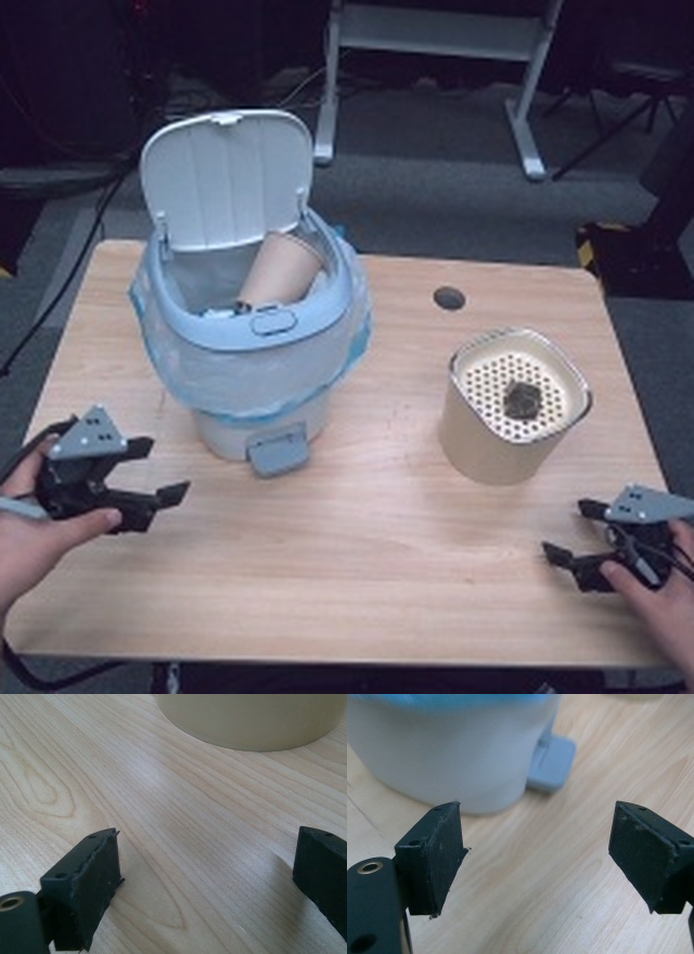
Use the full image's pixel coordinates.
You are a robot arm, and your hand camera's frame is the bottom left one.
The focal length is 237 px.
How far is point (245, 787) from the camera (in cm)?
12.6
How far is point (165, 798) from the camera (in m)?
0.123
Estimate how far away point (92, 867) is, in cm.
6.7
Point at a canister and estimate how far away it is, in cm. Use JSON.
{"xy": [255, 720], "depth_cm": 12.1}
